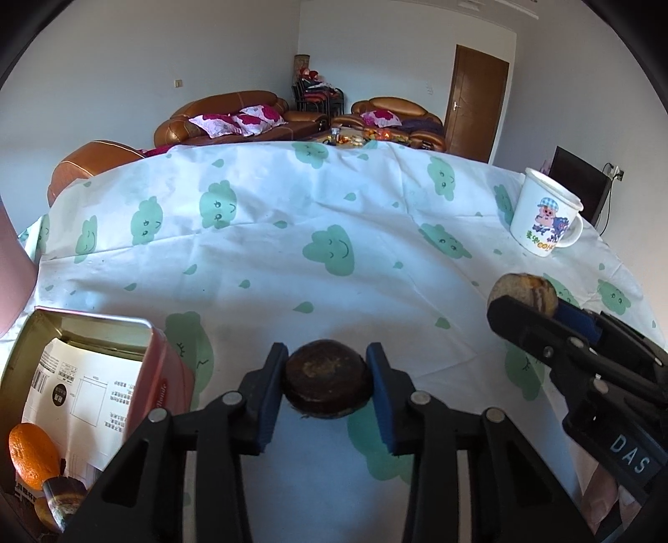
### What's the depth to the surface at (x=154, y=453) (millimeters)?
It's about 46 millimetres away.

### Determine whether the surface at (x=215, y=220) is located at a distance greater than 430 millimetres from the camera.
nope

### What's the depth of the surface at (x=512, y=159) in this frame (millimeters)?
2660 millimetres, roughly.

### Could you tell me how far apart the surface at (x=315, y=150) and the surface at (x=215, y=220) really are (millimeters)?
Looks like 140 millimetres.

